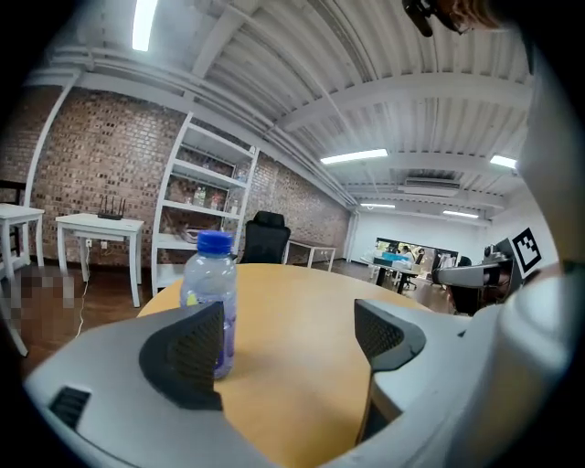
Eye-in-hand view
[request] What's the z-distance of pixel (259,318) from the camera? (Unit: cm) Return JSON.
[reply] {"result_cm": 33.6}
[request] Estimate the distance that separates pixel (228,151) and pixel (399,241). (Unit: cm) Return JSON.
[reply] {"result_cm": 592.7}
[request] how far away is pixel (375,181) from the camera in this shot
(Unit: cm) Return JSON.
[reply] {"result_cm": 374.4}
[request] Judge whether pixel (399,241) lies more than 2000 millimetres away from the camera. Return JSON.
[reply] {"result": true}
